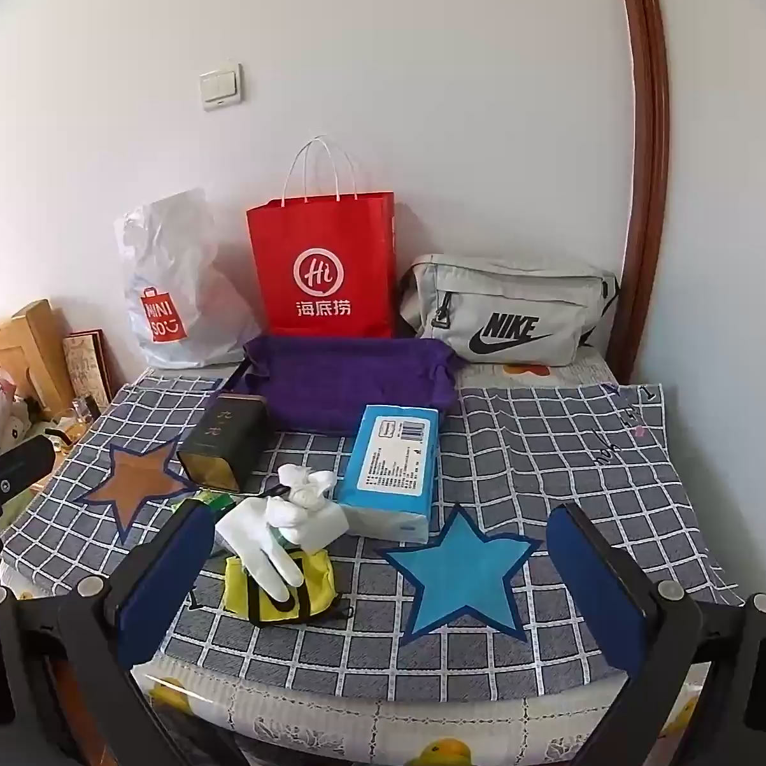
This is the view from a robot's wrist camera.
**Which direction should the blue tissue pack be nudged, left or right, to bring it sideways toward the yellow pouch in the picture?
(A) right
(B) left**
B

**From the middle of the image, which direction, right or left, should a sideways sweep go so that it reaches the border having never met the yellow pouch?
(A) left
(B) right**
B

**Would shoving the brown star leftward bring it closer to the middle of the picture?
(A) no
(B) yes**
A

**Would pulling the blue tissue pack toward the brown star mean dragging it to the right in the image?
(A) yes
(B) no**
B

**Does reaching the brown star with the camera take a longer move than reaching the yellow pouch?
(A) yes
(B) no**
A

